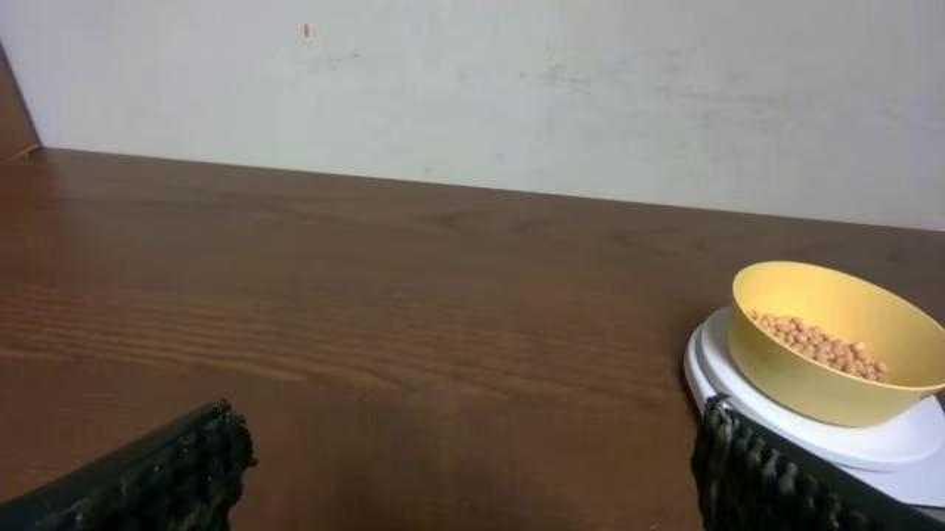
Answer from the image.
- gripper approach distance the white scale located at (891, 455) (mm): 119
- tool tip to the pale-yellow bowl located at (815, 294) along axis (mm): 220
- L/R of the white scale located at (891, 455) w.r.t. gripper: right
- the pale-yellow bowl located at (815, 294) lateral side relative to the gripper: right
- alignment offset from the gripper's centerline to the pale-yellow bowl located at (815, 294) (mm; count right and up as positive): [237, -92]
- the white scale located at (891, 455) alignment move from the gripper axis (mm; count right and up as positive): [229, -137]
